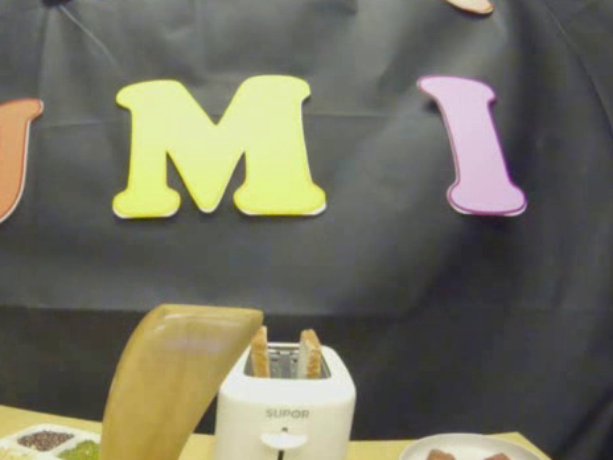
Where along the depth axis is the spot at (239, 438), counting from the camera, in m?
around 0.319 meters
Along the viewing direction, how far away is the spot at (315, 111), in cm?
around 76.1 centimeters
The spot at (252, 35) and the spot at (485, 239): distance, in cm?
around 60.7 centimeters
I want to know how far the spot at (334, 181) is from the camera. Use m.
around 0.731 meters
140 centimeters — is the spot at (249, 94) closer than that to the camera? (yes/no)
yes
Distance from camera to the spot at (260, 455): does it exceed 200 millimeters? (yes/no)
yes
